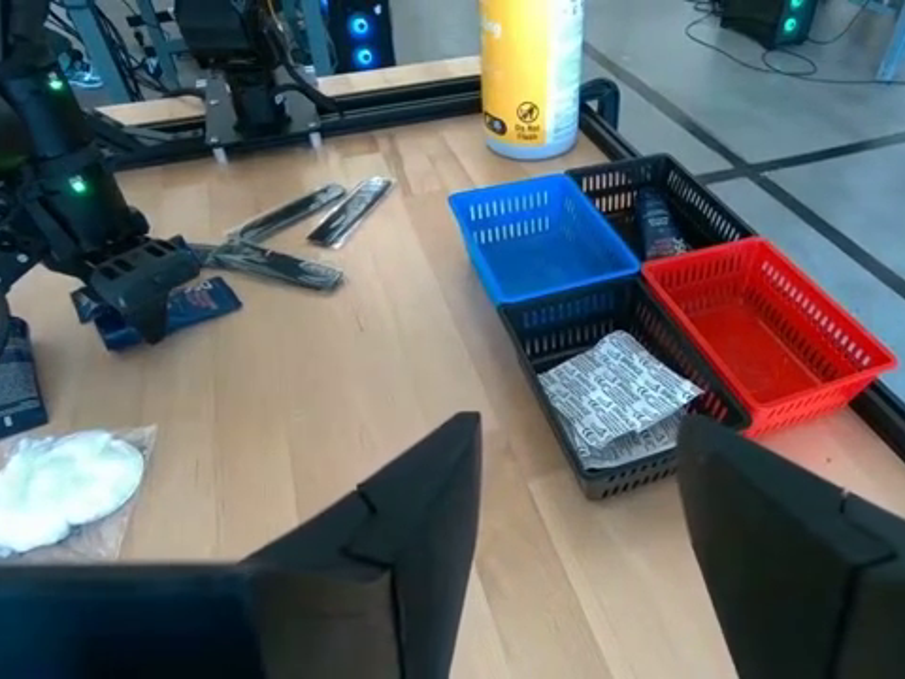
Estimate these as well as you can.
remaining stroke from the fingertips to the black bin at (559, 323): 0.340 meters
